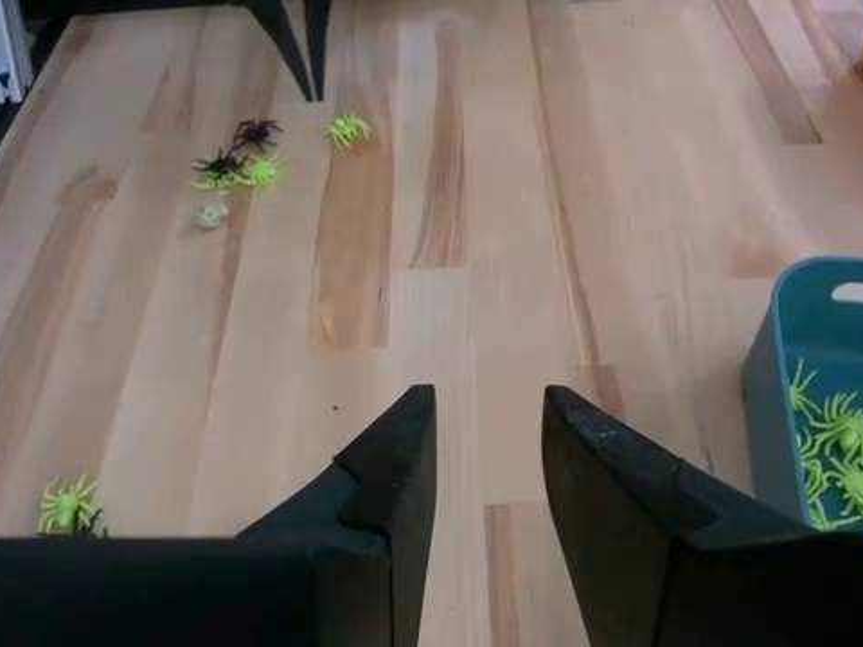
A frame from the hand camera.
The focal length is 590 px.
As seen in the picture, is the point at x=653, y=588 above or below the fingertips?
below
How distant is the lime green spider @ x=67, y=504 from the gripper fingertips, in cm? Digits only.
24.0
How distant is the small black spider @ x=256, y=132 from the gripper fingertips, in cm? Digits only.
33.9
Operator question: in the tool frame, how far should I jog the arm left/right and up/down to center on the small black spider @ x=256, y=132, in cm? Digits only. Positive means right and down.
-13.7, -3.6
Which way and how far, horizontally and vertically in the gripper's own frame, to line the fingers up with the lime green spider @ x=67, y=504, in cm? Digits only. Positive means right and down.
-17.9, 11.2
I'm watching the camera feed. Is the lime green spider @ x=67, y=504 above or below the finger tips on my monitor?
below
